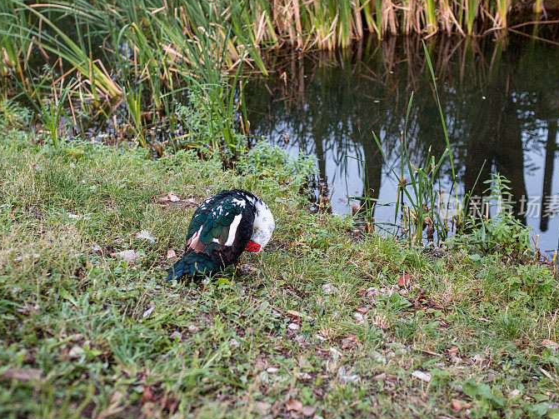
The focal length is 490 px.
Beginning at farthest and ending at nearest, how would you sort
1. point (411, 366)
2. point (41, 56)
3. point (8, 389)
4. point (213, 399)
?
point (41, 56), point (411, 366), point (213, 399), point (8, 389)

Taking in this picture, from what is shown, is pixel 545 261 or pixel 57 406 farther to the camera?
pixel 545 261

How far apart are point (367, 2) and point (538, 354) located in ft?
23.3

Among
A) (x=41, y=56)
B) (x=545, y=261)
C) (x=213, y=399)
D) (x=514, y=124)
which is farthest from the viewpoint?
(x=41, y=56)

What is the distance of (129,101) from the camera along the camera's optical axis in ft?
17.8

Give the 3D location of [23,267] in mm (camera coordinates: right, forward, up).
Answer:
(-1256, 2432, -286)

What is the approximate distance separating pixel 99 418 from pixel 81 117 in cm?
531

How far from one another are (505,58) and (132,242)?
6932 millimetres

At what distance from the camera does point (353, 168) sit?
530cm

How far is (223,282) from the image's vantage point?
9.27ft

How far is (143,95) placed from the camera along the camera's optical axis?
22.7ft

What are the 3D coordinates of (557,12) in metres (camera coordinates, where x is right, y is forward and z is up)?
(5.53, 9.59, 3.92)

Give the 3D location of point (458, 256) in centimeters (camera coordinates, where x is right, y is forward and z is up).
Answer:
(136, 368, -35)

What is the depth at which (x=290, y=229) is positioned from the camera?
384 cm

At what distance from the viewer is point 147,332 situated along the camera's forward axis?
2.28 metres

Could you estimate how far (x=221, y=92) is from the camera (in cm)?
487

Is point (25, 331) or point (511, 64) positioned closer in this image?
point (25, 331)

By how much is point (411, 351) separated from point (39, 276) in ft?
6.41

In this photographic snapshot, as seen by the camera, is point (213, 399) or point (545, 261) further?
point (545, 261)

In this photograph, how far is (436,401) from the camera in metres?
2.23

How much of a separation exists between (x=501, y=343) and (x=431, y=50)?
263 inches

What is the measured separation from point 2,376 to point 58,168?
263cm

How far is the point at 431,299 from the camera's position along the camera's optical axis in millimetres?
3128
